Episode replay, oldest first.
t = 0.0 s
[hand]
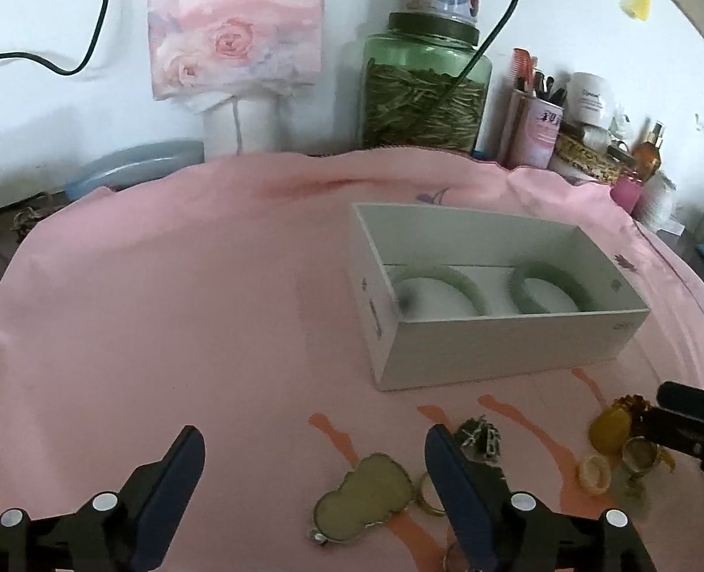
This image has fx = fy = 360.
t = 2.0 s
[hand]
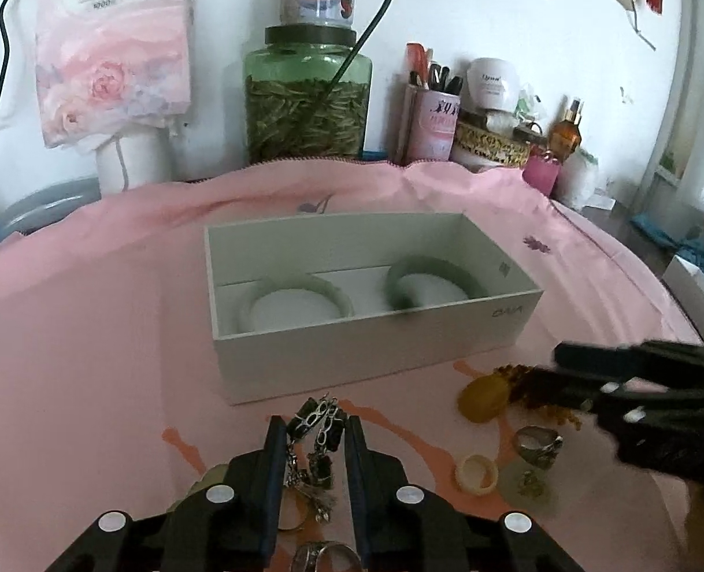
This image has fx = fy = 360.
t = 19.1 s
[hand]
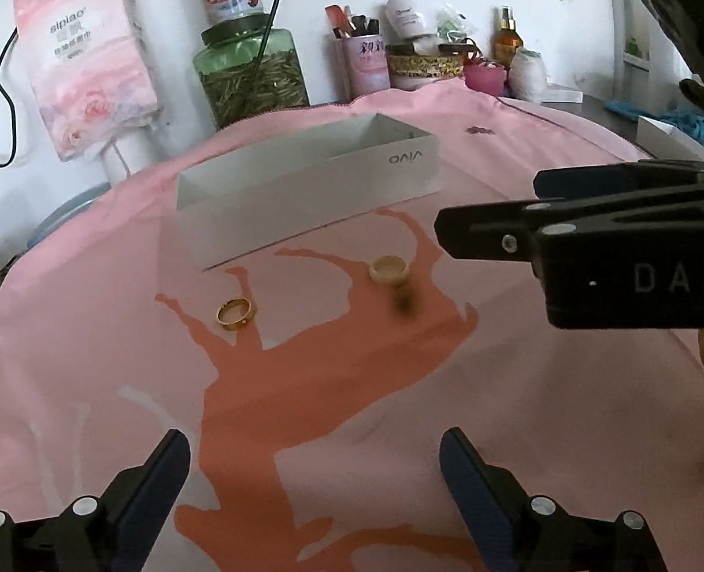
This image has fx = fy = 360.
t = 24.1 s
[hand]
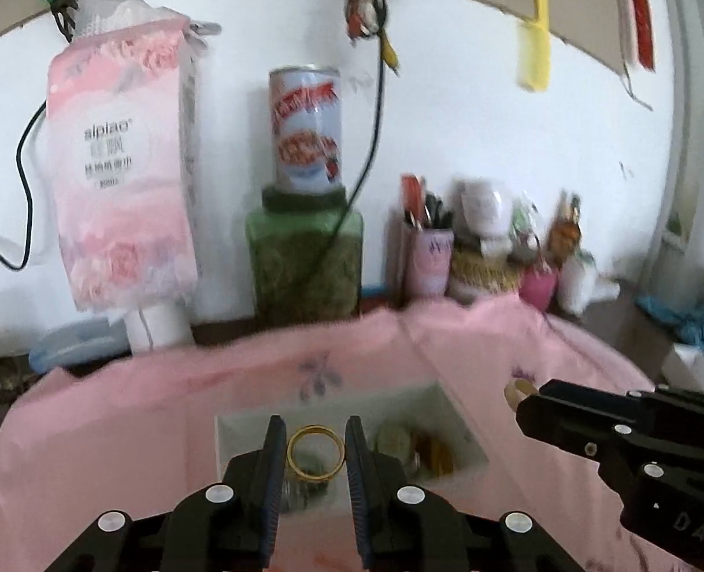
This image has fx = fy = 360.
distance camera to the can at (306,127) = 28.7 centimetres
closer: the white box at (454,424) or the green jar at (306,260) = the white box
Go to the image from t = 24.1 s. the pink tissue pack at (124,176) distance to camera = 24.2 centimetres
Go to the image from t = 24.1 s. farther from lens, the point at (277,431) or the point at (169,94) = the point at (169,94)
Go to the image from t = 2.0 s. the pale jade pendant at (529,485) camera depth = 13.9 centimetres
